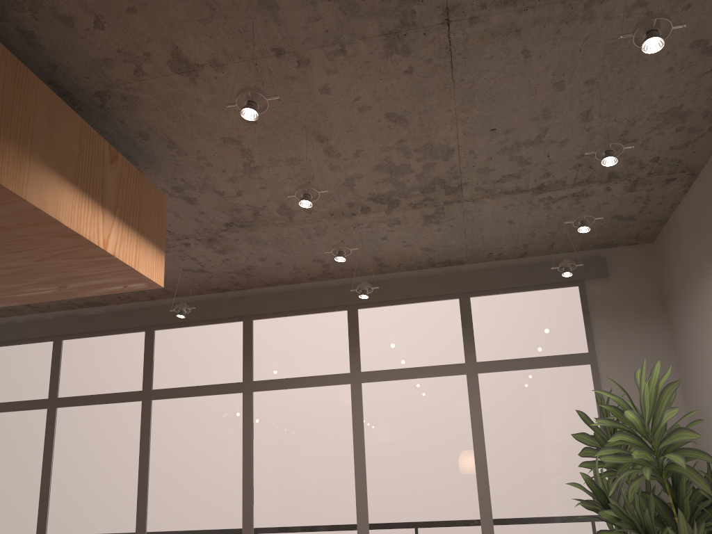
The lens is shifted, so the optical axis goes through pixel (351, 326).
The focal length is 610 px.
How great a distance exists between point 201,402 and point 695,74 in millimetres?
4553

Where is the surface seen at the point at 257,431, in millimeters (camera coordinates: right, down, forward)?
(-850, 947, 5547)

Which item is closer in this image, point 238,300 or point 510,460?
point 510,460

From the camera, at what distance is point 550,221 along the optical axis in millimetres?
4739

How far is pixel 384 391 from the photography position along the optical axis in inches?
213

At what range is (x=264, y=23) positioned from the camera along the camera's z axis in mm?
2651

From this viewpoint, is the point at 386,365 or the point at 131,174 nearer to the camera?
the point at 131,174

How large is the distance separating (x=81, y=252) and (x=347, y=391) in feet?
9.66

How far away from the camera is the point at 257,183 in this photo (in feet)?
13.1

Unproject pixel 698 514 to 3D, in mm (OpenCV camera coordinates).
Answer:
(2243, 1218, 3969)

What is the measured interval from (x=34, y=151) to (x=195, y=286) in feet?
10.7

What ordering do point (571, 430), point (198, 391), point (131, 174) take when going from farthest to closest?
point (198, 391) → point (571, 430) → point (131, 174)

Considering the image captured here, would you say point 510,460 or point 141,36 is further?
point 510,460

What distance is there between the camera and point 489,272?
544cm

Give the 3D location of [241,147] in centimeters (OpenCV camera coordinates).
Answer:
(-64, -104, 356)

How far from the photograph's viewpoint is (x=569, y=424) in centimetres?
501

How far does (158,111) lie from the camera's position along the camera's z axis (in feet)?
10.5

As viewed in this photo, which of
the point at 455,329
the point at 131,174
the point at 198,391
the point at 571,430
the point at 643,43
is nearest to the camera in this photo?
the point at 643,43

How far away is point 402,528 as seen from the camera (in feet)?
16.6

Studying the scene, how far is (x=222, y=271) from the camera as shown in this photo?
17.9 ft

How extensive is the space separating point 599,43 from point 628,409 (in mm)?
1925

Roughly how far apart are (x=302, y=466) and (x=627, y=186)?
3.41 meters

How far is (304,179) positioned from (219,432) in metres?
2.70
